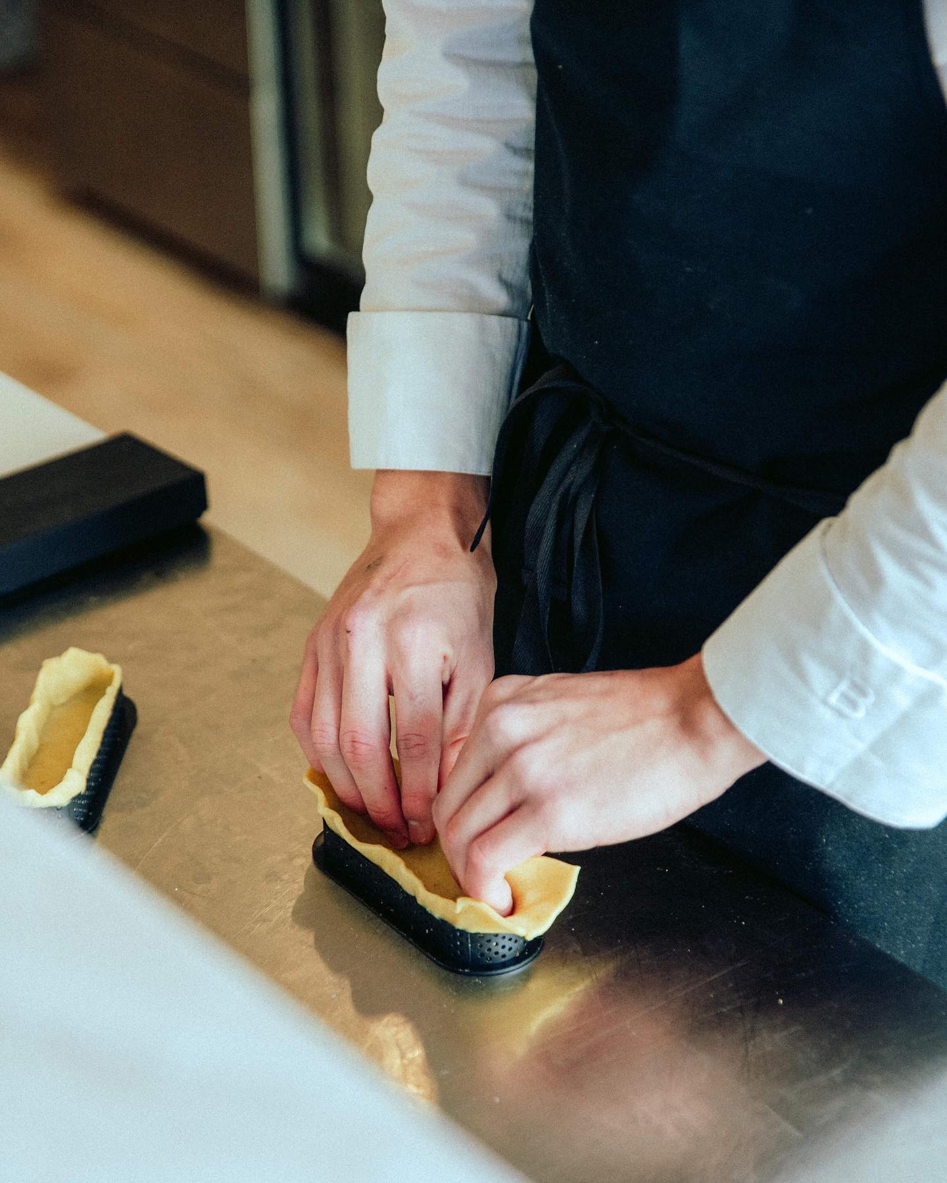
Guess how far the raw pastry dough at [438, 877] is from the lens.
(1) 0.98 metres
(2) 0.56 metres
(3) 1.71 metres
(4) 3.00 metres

(1) 0.98 metres

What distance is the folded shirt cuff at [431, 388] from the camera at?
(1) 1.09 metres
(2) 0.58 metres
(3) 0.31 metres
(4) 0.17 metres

(1) 1.09 metres

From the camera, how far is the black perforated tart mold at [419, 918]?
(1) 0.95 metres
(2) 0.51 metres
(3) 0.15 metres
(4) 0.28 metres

(1) 0.95 metres

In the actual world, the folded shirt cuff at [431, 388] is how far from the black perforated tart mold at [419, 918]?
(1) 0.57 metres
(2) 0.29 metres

(2) 0.29 metres

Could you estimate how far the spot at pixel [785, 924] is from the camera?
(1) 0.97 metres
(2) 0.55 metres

(1) 0.97 metres

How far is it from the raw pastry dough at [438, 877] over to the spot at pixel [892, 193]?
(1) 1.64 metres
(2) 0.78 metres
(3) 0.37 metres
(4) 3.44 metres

(3) 0.37 metres

